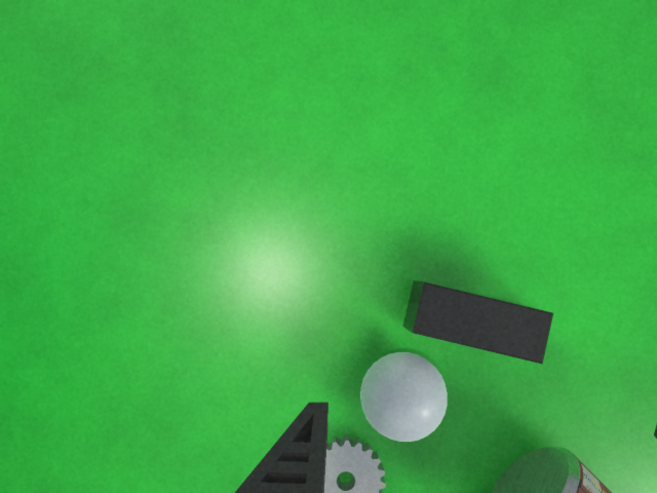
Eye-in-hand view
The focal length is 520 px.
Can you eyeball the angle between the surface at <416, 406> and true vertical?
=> 82 degrees.
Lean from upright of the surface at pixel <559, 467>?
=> 0 degrees.
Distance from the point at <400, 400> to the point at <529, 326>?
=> 3.8 inches.
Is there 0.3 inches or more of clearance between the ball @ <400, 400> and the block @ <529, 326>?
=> Yes.
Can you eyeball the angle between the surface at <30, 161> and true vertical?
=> 90 degrees.
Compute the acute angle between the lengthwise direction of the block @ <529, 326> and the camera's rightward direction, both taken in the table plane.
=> 13 degrees.
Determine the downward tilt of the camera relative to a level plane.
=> 87 degrees.
